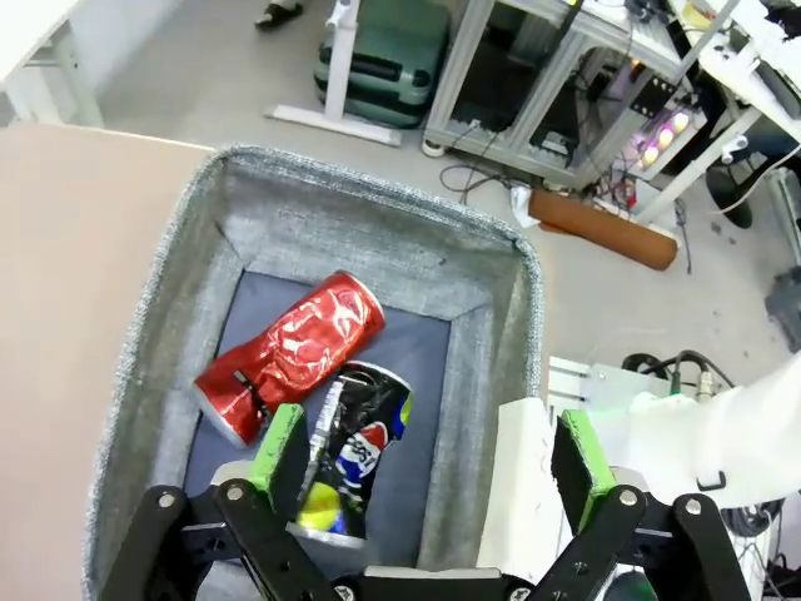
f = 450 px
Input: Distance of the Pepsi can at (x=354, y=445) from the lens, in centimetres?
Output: roughly 25.9 cm
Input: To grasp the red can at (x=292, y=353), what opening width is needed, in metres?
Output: roughly 0.047 m
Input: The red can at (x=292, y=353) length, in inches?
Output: roughly 4.9 in
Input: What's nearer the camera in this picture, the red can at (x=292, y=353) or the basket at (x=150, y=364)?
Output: the basket
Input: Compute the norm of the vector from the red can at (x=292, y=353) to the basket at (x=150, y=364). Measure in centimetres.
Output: roughly 8.5 cm
